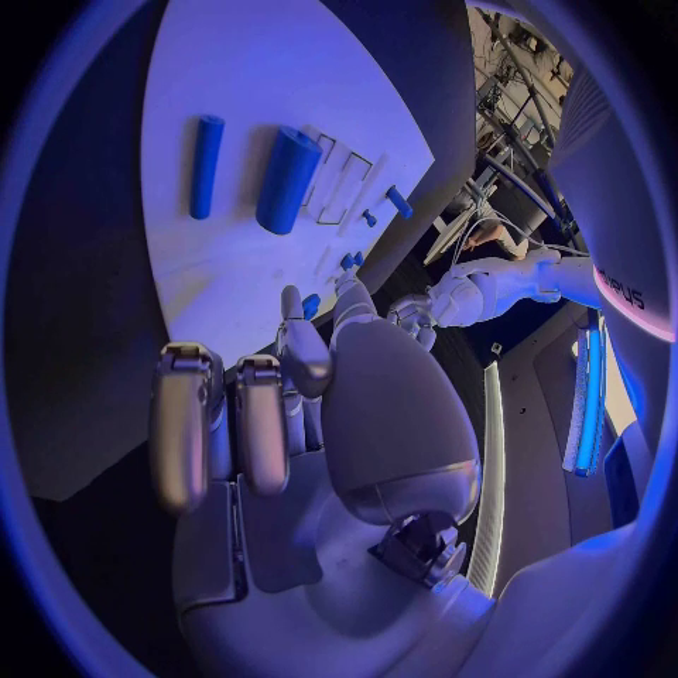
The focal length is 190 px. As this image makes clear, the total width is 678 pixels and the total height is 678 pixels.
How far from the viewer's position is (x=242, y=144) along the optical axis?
8.9cm

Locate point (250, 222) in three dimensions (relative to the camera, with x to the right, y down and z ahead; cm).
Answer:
(-7.1, -7.8, 14.2)

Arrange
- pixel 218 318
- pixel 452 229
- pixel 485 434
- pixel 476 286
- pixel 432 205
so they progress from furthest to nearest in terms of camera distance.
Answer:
pixel 485 434, pixel 452 229, pixel 432 205, pixel 476 286, pixel 218 318

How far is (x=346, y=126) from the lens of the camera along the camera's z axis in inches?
4.93

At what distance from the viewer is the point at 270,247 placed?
0.183 meters

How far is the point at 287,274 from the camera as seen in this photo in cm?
24.6

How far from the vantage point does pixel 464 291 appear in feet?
1.052

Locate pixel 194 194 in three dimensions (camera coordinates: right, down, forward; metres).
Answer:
(-0.079, -0.065, 0.079)

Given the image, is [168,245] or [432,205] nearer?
[168,245]

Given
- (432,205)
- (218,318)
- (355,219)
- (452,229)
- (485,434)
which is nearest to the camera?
(218,318)

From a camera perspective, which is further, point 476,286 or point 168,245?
point 476,286

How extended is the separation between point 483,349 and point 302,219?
10.339 feet

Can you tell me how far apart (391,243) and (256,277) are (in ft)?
1.283

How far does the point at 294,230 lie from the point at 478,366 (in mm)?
3048

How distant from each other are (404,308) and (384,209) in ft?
0.654

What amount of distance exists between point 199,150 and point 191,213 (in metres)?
0.032

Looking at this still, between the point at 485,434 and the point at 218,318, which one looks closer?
the point at 218,318

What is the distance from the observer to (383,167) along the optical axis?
7.72 inches

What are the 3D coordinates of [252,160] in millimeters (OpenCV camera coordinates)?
(-56, -97, 102)

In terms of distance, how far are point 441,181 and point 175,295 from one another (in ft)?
1.745

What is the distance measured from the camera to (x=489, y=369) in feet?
7.746

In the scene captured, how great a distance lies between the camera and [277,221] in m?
0.126

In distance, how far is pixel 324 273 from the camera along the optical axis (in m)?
0.319
